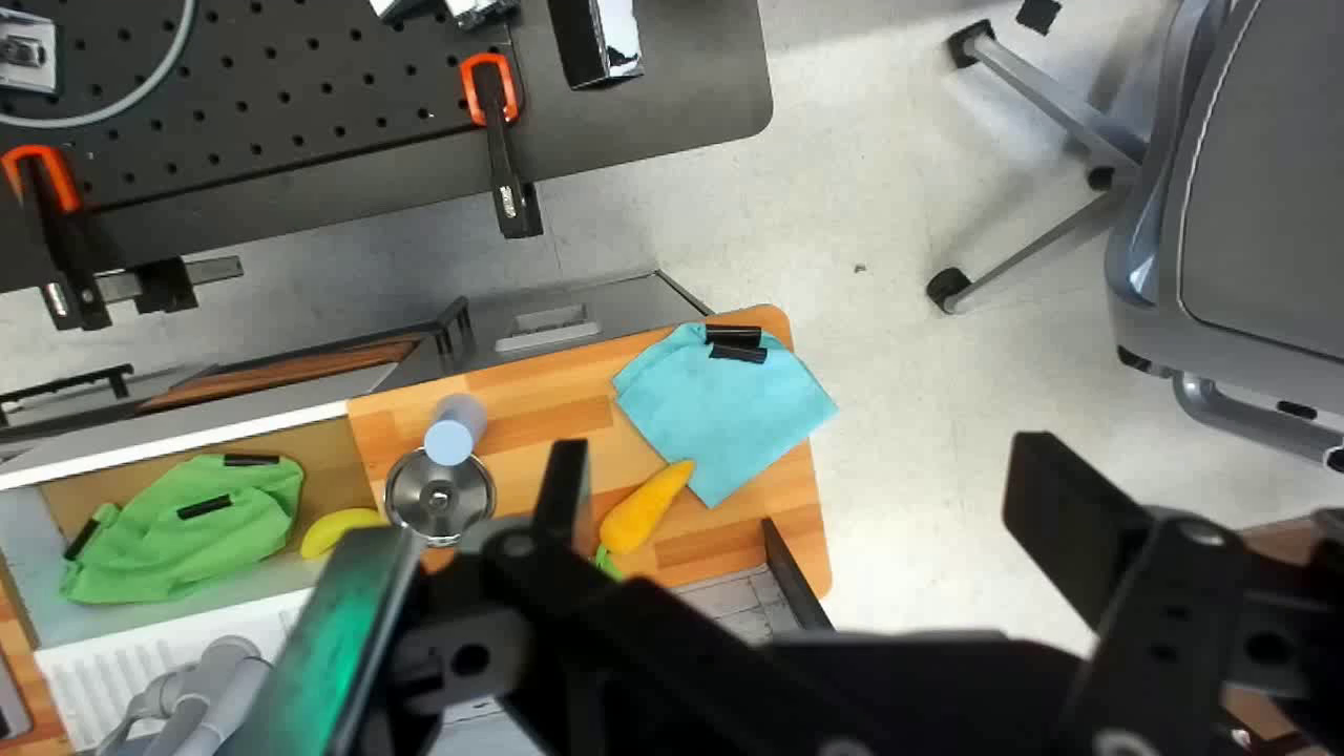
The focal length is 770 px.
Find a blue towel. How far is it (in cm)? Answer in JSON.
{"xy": [720, 413], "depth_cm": 68.9}
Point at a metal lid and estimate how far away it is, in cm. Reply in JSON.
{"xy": [441, 497], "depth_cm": 69.0}
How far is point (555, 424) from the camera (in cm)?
69.1
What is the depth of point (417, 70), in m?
0.595
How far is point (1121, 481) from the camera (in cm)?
141.8
